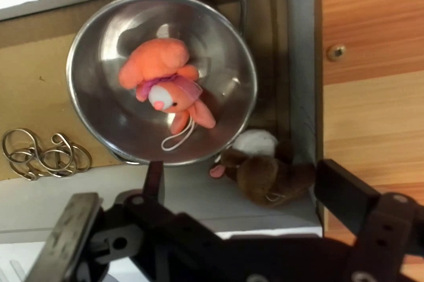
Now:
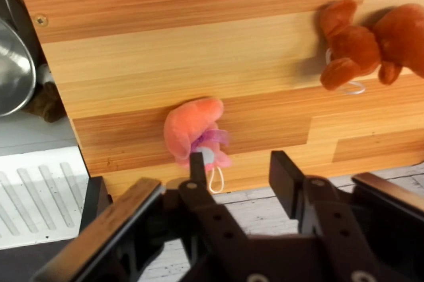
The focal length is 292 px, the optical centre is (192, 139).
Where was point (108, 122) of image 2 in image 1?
hidden
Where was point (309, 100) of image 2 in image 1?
out of view
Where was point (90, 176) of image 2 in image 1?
hidden
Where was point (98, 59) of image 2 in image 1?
[400, 104]
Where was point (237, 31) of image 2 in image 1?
out of view
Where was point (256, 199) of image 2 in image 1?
out of view
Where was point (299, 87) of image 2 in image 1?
out of view
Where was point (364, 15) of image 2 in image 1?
out of view
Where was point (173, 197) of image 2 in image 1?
on the gripper
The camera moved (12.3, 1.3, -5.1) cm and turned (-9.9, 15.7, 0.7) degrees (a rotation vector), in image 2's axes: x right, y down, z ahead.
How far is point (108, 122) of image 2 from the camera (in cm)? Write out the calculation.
Same point in image 1: hidden, so can't triangulate
Depth ~ 23.4 cm
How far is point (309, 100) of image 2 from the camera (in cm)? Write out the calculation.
Same point in image 1: out of view, so can't triangulate
Depth ~ 23.9 cm
